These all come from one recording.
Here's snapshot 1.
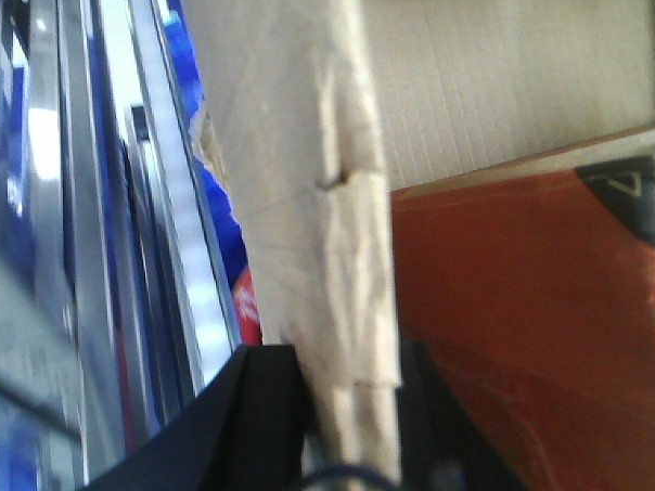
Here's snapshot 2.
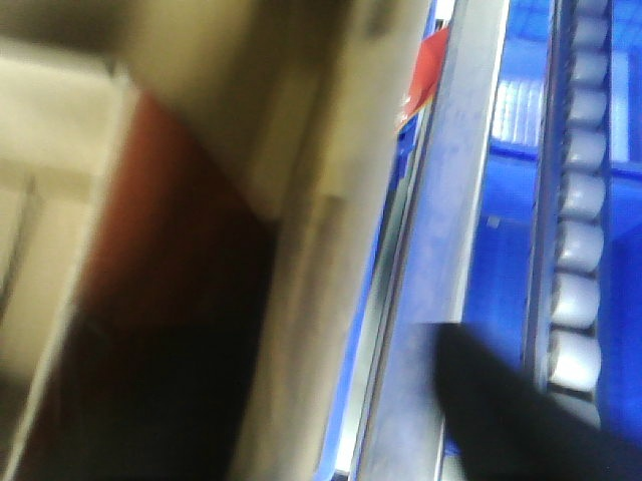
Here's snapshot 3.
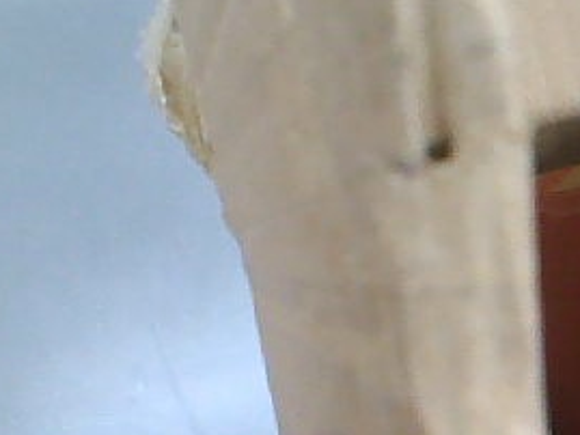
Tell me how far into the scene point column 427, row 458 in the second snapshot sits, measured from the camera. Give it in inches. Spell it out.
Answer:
Nine inches
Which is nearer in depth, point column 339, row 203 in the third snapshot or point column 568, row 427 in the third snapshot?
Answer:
Point column 339, row 203 in the third snapshot
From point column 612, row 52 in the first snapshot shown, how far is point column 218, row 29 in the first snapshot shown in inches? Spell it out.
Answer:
Eleven inches
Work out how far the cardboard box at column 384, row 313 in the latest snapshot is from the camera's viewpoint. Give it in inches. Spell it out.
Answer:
Four inches
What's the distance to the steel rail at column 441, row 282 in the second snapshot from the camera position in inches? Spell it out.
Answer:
Ten inches
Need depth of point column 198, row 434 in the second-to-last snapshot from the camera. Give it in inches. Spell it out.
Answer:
Three inches
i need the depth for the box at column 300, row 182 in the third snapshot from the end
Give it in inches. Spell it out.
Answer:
Three inches
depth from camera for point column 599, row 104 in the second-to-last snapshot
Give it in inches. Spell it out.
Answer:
Fourteen inches
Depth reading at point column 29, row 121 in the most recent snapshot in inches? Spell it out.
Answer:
Forty-five inches
